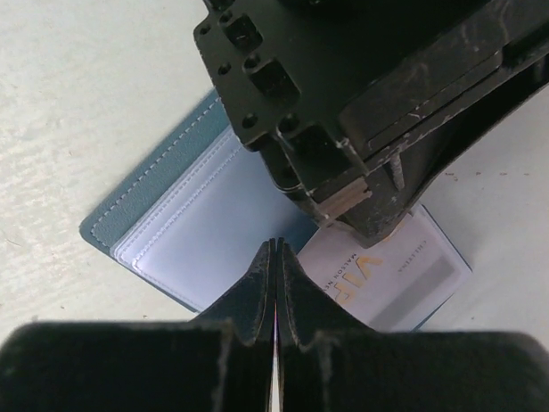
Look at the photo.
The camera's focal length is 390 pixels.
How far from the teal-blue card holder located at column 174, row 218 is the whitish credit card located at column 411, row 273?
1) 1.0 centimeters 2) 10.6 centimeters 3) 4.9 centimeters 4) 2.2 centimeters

2

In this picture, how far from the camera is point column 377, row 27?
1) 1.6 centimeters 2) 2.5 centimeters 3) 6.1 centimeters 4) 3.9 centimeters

3

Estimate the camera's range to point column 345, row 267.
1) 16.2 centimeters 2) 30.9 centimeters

1

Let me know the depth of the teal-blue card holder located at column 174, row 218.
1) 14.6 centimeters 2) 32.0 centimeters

1

